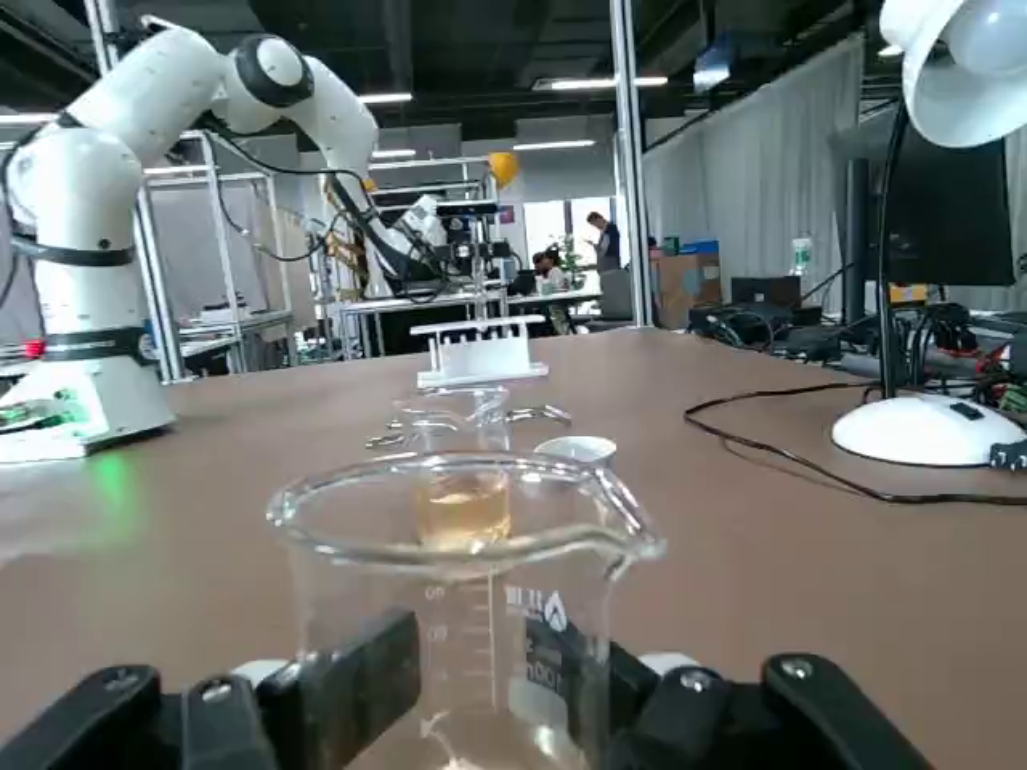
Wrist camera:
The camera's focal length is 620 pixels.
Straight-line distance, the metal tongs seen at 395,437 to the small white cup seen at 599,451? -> 293 millimetres
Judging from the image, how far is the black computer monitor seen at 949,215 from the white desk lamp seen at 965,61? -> 717 millimetres
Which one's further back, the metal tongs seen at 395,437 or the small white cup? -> the metal tongs
